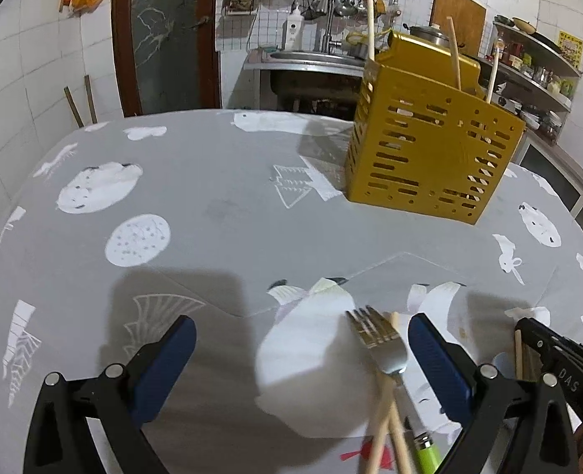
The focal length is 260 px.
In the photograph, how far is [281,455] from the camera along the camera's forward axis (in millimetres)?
97

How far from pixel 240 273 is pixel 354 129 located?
18.1 cm

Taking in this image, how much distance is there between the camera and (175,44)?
102.0cm

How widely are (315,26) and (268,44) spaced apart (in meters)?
0.270

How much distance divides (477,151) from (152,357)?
0.870 ft

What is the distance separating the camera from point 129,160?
0.879 ft

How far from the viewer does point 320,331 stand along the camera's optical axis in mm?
149

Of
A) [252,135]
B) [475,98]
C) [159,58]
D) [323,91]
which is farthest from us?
[159,58]

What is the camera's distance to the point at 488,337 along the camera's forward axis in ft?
0.468

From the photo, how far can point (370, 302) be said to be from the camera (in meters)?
0.165

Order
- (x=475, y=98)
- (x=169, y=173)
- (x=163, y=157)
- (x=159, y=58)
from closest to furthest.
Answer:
(x=475, y=98)
(x=169, y=173)
(x=163, y=157)
(x=159, y=58)

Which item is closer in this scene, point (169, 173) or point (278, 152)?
point (169, 173)

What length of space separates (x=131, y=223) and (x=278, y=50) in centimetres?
121.0

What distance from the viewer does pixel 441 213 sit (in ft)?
0.754

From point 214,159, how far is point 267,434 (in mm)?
261

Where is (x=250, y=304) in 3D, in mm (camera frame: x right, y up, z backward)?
(-27, -43, -159)

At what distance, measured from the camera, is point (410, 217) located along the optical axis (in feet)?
0.748

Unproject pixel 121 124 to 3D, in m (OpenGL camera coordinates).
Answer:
(-0.293, 0.194, -0.341)

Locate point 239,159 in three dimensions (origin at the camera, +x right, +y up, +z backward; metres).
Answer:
(-0.057, 0.085, -0.269)

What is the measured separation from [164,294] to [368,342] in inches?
5.32

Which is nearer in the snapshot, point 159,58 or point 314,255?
point 314,255

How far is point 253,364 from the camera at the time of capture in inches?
5.21

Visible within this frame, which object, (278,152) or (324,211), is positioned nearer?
(324,211)
